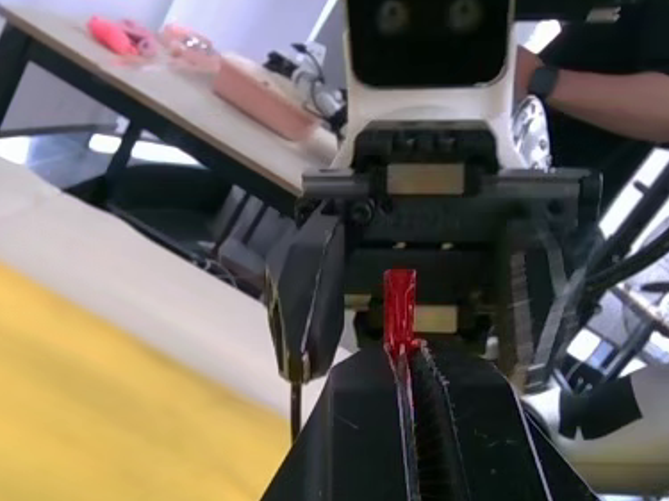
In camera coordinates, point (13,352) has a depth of 40.0 centimeters.
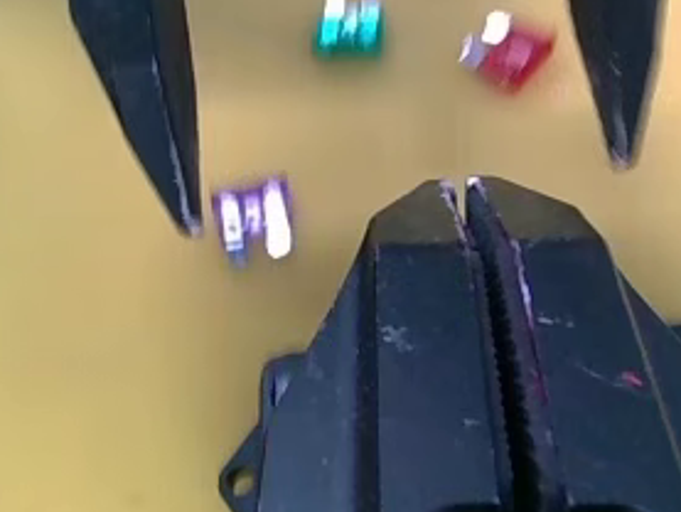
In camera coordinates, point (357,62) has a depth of 25.0 centimeters.
